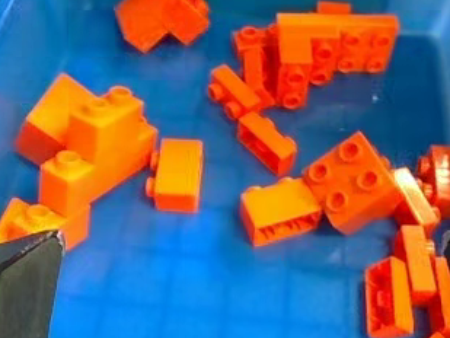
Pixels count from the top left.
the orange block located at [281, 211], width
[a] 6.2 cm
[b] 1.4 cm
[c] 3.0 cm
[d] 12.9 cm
c
